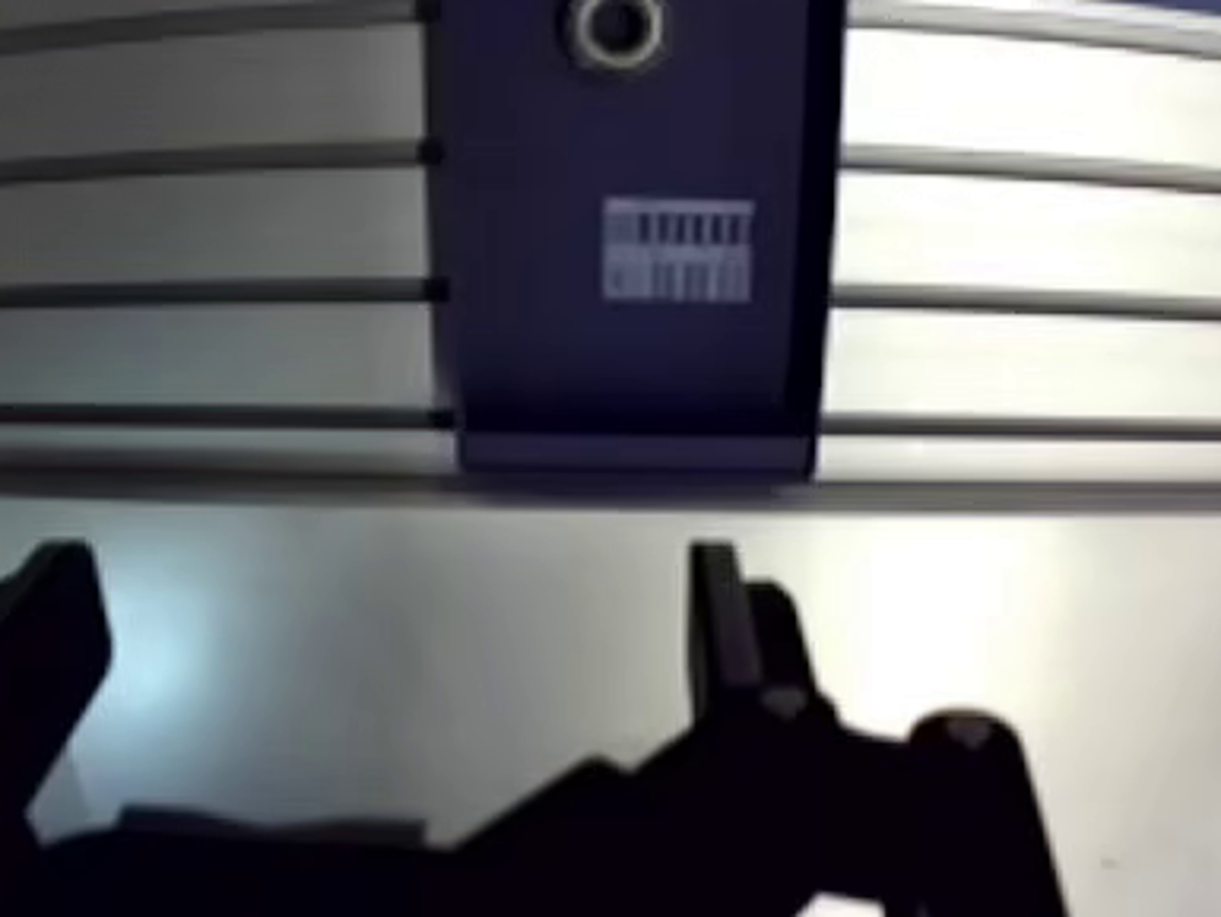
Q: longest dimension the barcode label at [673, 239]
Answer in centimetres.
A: approximately 5.0 centimeters
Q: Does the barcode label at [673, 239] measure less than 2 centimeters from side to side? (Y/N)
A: N
